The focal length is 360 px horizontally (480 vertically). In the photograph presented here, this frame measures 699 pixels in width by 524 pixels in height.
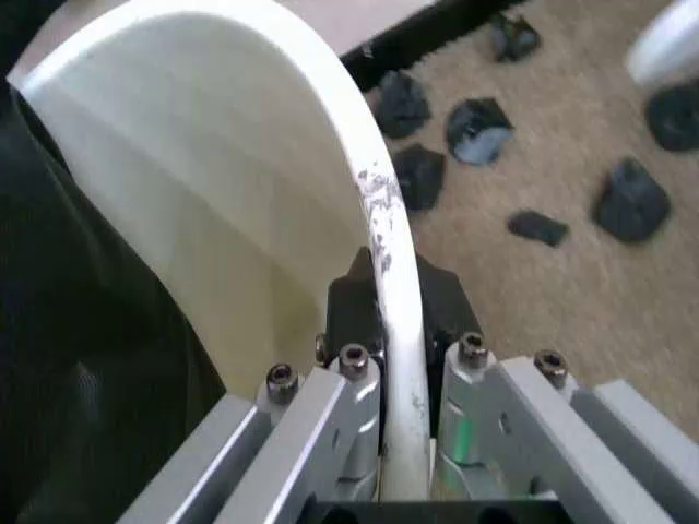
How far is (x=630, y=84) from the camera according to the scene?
36.3 cm

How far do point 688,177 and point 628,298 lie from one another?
4.25 inches

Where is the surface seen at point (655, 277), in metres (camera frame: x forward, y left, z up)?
(0.313, -0.278, -0.009)

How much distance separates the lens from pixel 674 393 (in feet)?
0.942

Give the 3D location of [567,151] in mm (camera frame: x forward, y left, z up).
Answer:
(364, -230, 88)

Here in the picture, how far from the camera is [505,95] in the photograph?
39.9 centimetres

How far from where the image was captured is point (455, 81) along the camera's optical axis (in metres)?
0.419

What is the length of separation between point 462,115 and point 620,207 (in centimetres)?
17.1

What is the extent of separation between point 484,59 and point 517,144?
94mm

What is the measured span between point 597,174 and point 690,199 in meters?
0.074

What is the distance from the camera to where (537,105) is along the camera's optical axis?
1.265 feet

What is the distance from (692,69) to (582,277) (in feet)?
0.652

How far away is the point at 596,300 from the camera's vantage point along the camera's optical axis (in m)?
0.321

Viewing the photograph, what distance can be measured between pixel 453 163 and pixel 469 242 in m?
0.074

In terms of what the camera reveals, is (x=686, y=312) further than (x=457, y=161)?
No

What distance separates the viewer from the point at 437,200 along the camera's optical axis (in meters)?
0.389

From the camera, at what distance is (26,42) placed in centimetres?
28.1

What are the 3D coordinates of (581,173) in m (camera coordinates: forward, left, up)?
(0.355, -0.239, 0.069)

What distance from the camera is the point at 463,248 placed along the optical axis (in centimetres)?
36.8
